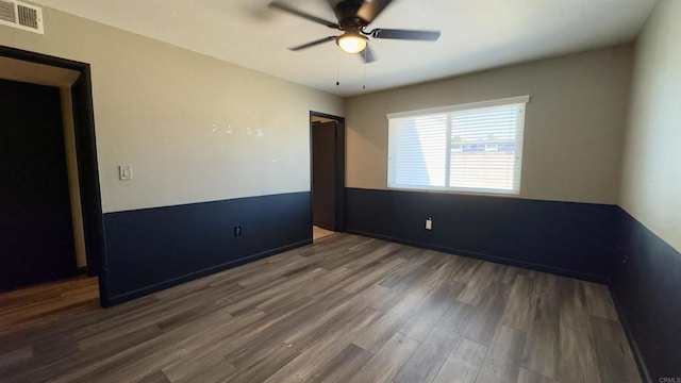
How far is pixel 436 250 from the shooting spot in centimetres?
414

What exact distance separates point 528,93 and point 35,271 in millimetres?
6034

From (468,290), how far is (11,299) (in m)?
4.58

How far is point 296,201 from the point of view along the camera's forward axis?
4293 mm

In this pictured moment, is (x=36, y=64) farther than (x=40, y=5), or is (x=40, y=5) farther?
(x=36, y=64)

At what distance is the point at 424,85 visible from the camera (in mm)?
4117

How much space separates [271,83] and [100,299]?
3.08 meters

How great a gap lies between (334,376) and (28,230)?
3.74m

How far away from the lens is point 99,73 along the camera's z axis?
2.42m

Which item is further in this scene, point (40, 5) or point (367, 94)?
point (367, 94)

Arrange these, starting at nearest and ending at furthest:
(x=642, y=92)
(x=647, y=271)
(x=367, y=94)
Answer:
(x=647, y=271), (x=642, y=92), (x=367, y=94)

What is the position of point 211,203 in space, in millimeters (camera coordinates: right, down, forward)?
(-1541, 146, 3275)

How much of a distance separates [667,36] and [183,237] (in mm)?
4359

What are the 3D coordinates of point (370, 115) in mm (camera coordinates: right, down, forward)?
(523, -1313, 4742)

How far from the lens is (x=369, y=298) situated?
2701mm

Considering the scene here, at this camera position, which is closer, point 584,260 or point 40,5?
point 40,5

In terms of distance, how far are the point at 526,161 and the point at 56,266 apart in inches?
225

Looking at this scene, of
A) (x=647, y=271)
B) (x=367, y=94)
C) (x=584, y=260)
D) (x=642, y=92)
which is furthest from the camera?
(x=367, y=94)

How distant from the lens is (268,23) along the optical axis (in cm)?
238

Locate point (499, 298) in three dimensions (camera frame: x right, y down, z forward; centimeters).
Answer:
(156, 105, 270)

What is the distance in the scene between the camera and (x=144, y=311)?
2480mm

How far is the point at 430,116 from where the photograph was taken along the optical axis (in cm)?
412

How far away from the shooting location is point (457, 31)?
2500 mm
